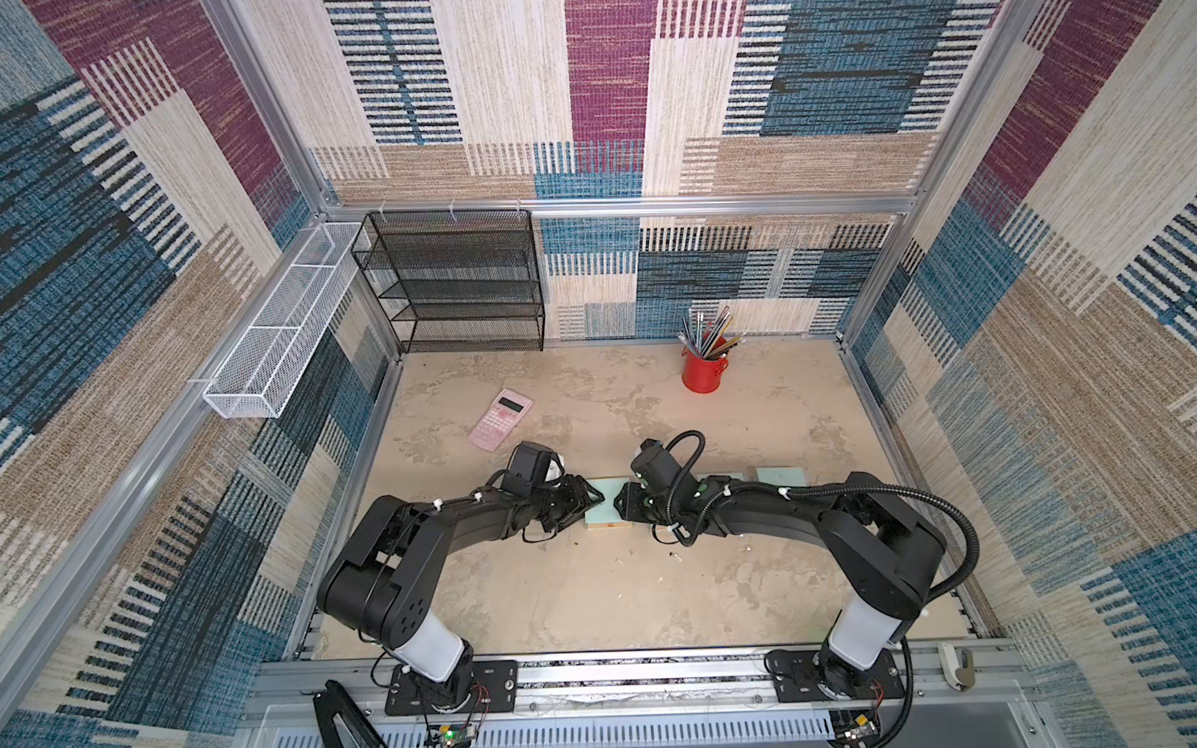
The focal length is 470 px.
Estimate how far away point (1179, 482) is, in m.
0.546
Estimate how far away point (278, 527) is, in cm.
82.0
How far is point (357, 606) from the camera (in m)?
0.456
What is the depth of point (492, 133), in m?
0.852
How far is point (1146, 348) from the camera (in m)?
0.574
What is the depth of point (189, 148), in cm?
65.2
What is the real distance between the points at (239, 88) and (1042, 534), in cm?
143.0
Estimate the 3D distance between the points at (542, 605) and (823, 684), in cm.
46.6
